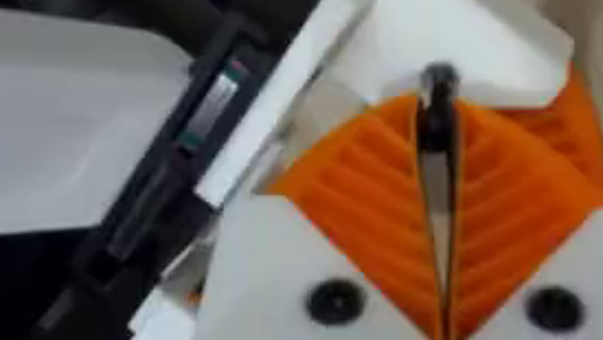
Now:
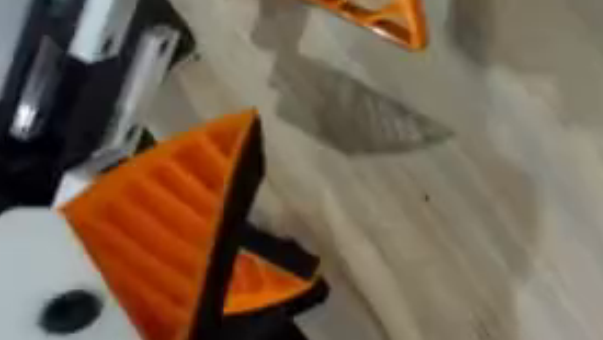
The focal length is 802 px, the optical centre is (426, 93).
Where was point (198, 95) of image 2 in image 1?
hidden
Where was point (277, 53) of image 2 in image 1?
hidden
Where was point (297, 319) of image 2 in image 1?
out of view
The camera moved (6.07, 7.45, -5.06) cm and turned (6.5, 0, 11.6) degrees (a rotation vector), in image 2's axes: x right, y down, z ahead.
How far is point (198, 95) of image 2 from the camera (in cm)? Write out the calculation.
Match in image 1: hidden, so can't triangulate
Depth by eye ≈ 48.8 cm
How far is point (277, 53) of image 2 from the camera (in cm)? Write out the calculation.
Match in image 1: hidden, so can't triangulate
Depth by eye ≈ 46.4 cm
